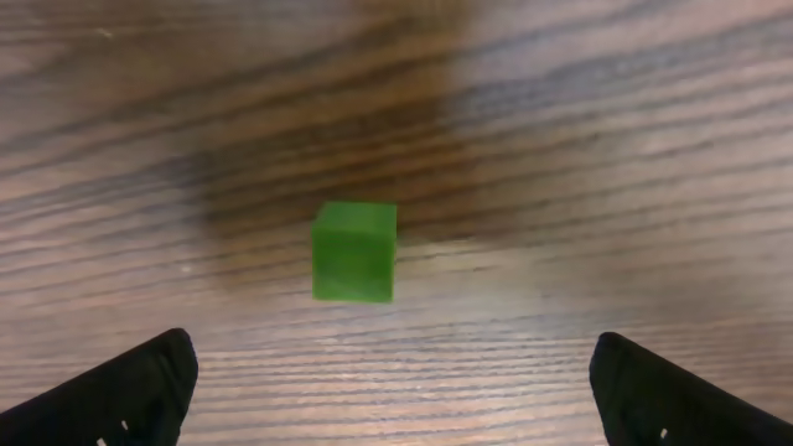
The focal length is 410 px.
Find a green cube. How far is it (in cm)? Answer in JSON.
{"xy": [356, 252], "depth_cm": 12.5}
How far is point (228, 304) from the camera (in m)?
0.163
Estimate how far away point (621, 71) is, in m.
0.128
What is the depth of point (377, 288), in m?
0.129
